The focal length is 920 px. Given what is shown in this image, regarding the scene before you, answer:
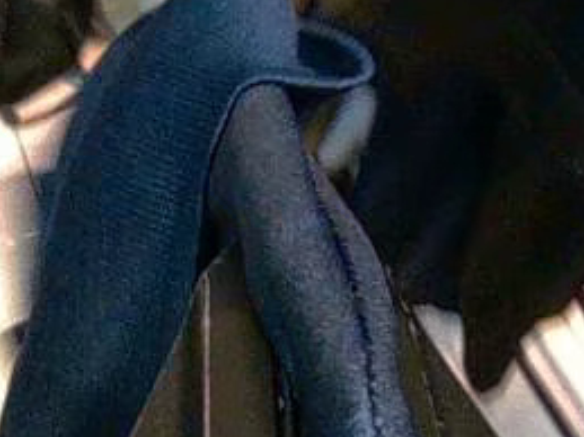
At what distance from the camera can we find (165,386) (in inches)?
3.07

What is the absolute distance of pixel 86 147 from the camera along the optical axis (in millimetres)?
123

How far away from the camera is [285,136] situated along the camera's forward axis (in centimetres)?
10.7

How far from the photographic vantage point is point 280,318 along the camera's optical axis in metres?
0.078

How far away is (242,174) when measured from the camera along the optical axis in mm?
101

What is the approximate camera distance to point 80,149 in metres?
0.124

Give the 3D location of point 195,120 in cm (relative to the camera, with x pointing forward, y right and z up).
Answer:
(11.3, -1.2, 1.3)

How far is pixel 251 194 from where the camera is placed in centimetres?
9.6

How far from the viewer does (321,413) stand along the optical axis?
0.072 meters

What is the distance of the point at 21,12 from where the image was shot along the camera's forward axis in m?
1.033
